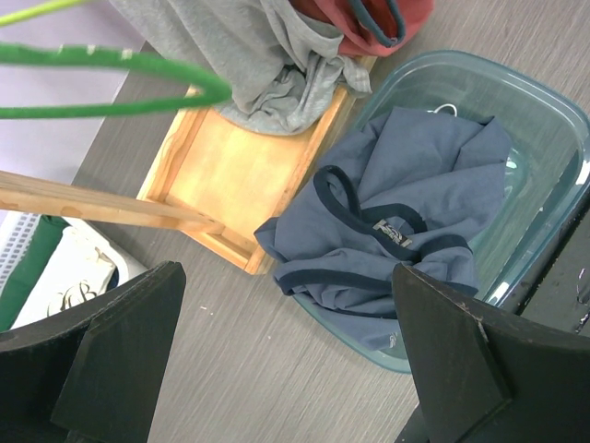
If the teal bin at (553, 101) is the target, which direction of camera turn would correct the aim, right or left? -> right
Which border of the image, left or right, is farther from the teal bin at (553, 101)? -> left
